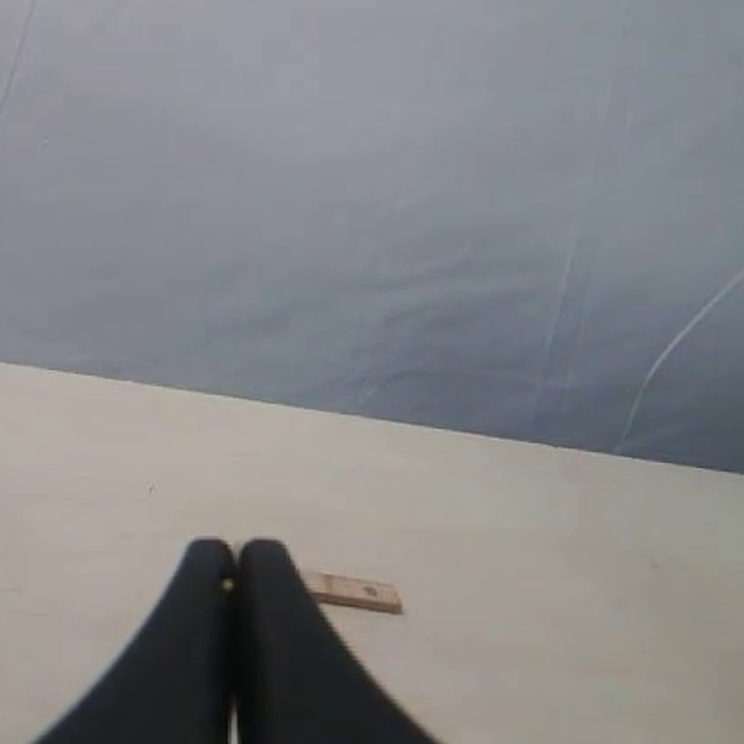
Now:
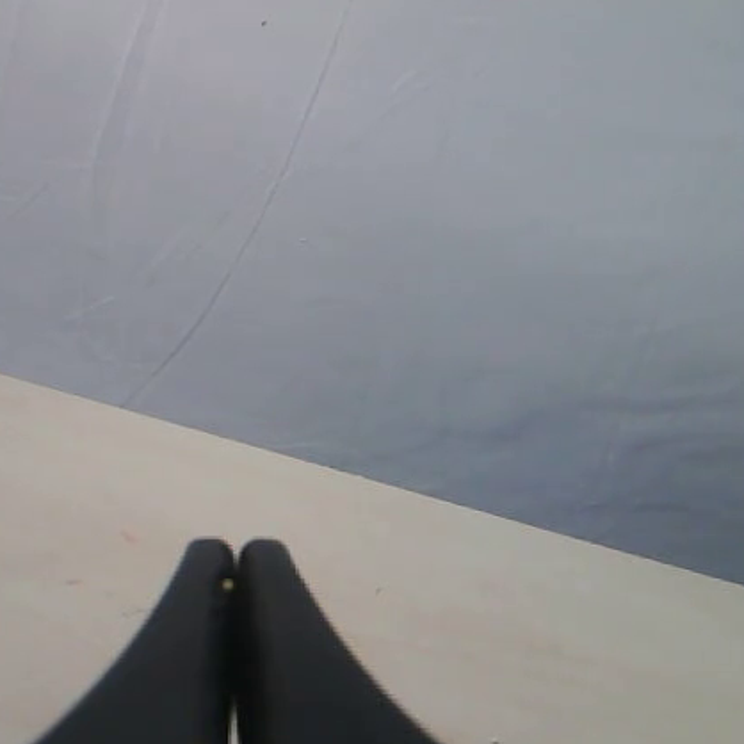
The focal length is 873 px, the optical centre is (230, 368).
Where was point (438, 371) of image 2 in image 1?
[201, 267]
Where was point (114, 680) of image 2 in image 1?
on the gripper
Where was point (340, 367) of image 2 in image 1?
[103, 272]
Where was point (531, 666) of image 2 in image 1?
[298, 536]
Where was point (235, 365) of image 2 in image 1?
out of view
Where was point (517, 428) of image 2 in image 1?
[280, 315]
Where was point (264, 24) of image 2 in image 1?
out of view
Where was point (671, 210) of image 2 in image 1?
[400, 92]
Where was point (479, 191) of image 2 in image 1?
[221, 80]
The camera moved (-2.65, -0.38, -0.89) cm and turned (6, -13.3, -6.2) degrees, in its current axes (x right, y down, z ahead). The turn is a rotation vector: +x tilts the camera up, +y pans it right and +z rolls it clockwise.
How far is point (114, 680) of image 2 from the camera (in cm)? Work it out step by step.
Same point in image 1: it moves with the camera, so can't triangulate
Depth ≈ 8.1 cm
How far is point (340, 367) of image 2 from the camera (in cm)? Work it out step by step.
Same point in image 1: (103, 272)
Lens distortion: small
With the camera's turn undone = (103, 272) rotated by (-6, 13.3, 6.2) degrees = (313, 362)
Shift in x = 313 - 340 = -27 px
Pixels from centre = 313 - 230 = 83 px
Depth = (focal length × move right - pixels from centre × move ahead) / shift = (873 × (-2.65) - 83 × (-0.89)) / (-27) = (-2313.45 - (-73.87)) / (-27) = -2239.58 / (-27) = 82.9 cm
